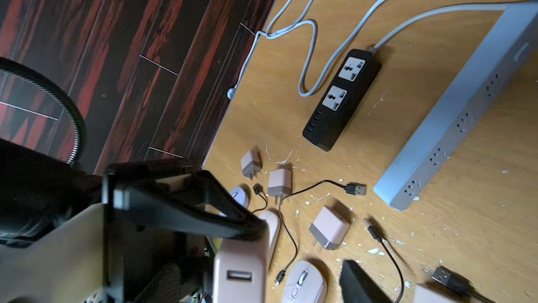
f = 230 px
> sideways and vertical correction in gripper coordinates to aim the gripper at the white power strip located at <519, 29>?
right: 0.249 m, up: 0.078 m
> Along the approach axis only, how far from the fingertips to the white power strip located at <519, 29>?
0.180 m
